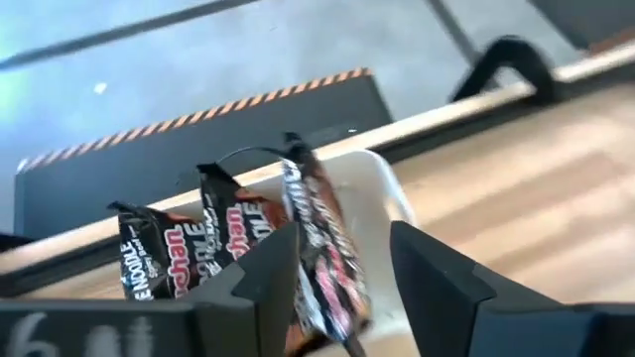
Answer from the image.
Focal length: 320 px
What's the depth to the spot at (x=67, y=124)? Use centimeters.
136.7 centimeters.
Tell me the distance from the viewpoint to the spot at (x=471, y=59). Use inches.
57.2 inches.
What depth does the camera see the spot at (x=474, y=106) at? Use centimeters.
34.6 centimeters.
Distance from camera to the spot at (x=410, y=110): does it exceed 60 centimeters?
Yes.
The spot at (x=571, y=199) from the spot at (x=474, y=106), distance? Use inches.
5.3 inches.
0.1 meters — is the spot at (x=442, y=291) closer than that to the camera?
Yes.
